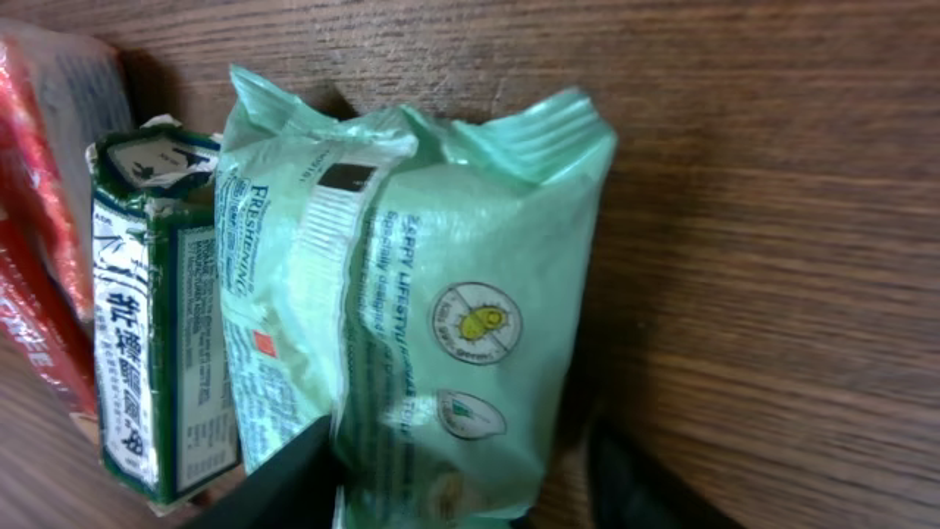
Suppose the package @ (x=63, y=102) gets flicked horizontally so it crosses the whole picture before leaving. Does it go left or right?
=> right
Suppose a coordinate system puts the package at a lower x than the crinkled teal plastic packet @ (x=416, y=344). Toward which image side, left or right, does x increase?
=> right
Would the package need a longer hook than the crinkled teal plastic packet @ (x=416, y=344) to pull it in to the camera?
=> yes
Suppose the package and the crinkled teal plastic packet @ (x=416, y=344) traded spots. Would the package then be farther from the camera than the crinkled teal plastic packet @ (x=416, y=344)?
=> no
